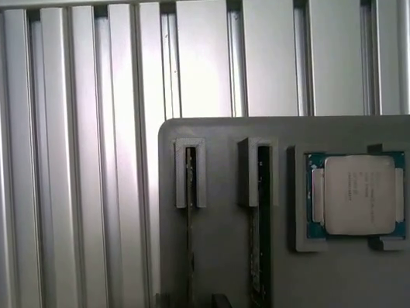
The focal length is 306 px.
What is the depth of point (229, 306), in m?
0.129
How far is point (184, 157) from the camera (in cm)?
15.2
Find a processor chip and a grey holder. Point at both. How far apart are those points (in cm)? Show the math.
Processor chip: pixel (355, 194), depth ≈ 16.0 cm
Grey holder: pixel (229, 262), depth ≈ 17.4 cm
Difference across the image ≈ 7.5 cm
Depth difference = 17.4 - 16.0 = 1.4 cm
Straight-line distance = √(difference across the image² + depth difference²) = √(7.5² + 1.4²) = 7.6 cm
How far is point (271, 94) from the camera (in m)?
0.180
